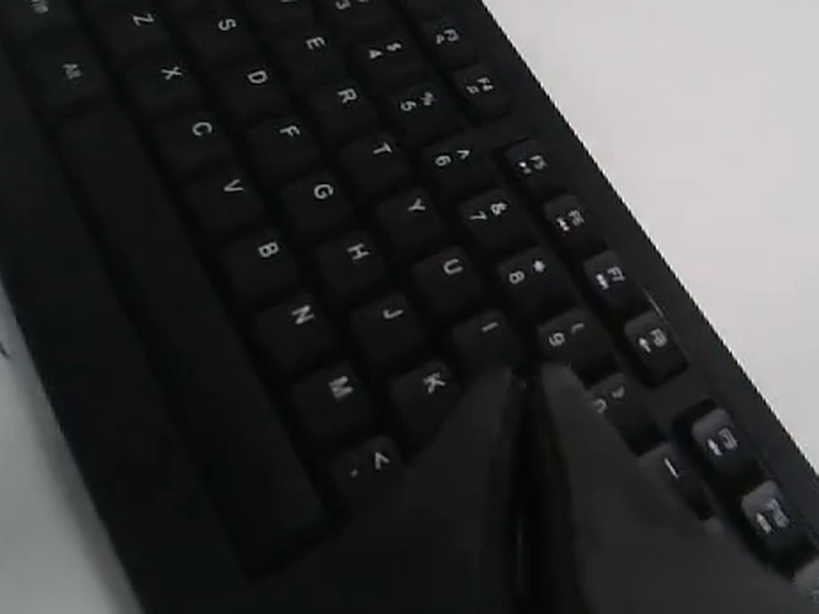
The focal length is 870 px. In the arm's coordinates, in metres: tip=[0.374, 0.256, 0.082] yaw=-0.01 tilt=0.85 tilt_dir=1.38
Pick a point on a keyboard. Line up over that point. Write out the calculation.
Keyboard: at (282, 192)
Going straight down, the gripper lands at: (433, 545)
Offset right in the picture ≈ -0.042 m
Offset up in the picture ≈ 0.082 m
Picture right, in the arm's axes = (cos(yaw), sin(yaw)) = (cos(-0.01), sin(-0.01)) = (1.000, -0.010)
Picture up, in the arm's axes = (-sin(yaw), cos(yaw)) = (0.010, 1.000)
Move = offset right · picture right + offset up · picture up = -0.042 · (1.000, -0.010) + 0.082 · (0.010, 1.000) = (-0.041, 0.082) m
Goal = tip + move = (0.374, 0.256) + (-0.041, 0.082) = (0.333, 0.338) m
Length of the move = √((-0.041)² + 0.082²) = 0.092 m
Lined up before moving (within 0.02 m)? 0.092 ≥ 0.02, so no
